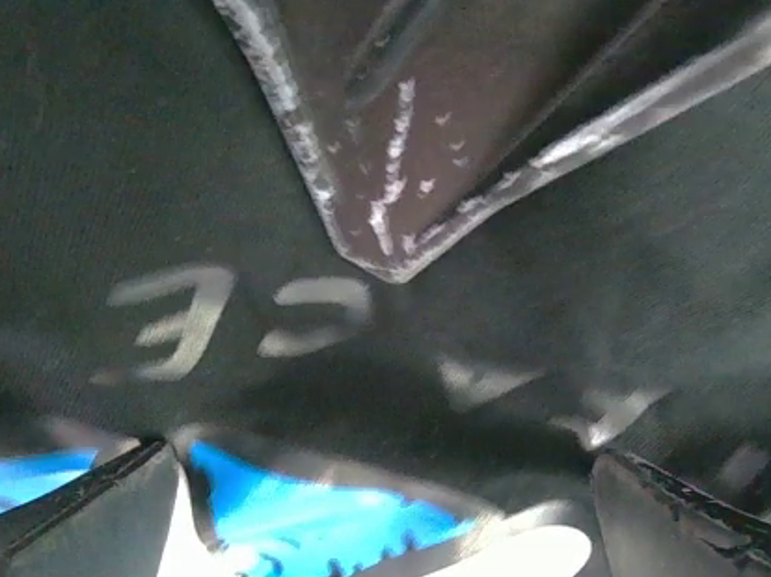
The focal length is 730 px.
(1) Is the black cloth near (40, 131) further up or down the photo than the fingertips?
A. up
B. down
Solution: A. up
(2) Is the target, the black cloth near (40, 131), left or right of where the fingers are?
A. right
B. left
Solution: B. left
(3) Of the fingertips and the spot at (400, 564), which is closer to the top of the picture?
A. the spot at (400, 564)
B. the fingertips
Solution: B. the fingertips
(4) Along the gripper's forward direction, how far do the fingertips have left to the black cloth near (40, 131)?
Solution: 1.0 cm
